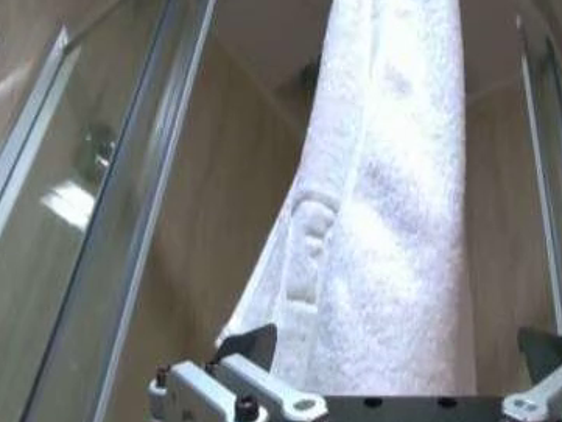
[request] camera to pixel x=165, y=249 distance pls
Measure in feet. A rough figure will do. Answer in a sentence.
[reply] Pixel x=165, y=249 lies at roughly 4 feet from the camera.
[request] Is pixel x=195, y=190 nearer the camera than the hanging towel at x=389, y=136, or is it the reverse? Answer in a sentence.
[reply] Of the two, pixel x=195, y=190 and the hanging towel at x=389, y=136, the one nearest the camera is the hanging towel at x=389, y=136.
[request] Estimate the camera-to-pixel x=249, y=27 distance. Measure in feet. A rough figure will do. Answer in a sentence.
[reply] From the lens, pixel x=249, y=27 is about 5 feet away.
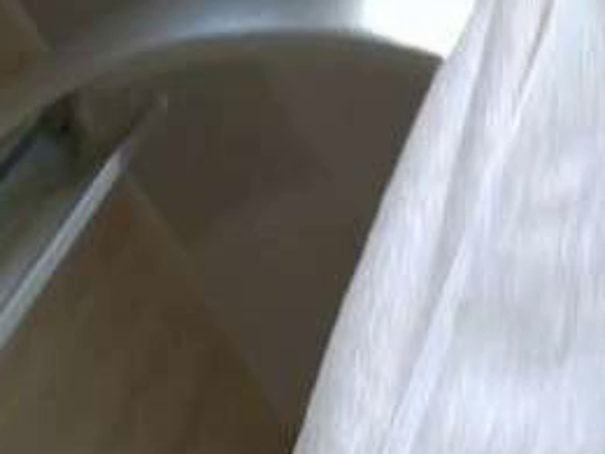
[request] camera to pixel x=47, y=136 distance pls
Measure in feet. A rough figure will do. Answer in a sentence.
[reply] Pixel x=47, y=136 lies at roughly 2 feet from the camera.
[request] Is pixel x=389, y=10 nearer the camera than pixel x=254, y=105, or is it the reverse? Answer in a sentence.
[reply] Of the two, pixel x=389, y=10 and pixel x=254, y=105, the one nearest the camera is pixel x=389, y=10.
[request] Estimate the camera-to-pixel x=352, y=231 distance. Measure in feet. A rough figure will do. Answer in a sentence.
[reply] From the lens, pixel x=352, y=231 is about 3 feet away.
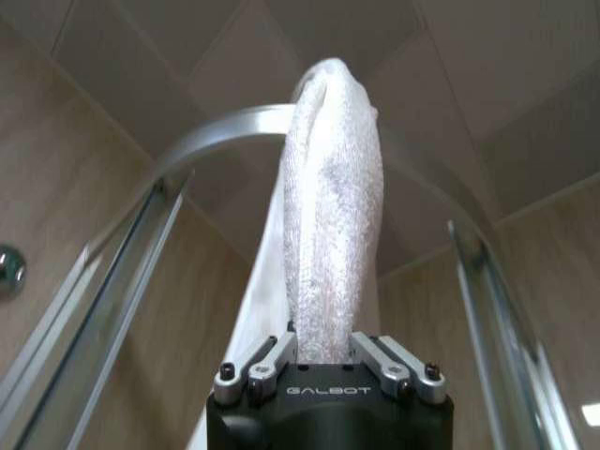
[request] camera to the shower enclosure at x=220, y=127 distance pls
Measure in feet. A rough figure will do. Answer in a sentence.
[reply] The shower enclosure at x=220, y=127 lies at roughly 2 feet from the camera.
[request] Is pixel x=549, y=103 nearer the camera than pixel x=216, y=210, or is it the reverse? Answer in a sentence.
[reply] Of the two, pixel x=549, y=103 and pixel x=216, y=210, the one nearest the camera is pixel x=549, y=103.
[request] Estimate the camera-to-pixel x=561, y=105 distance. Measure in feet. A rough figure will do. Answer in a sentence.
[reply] From the lens, pixel x=561, y=105 is about 3 feet away.
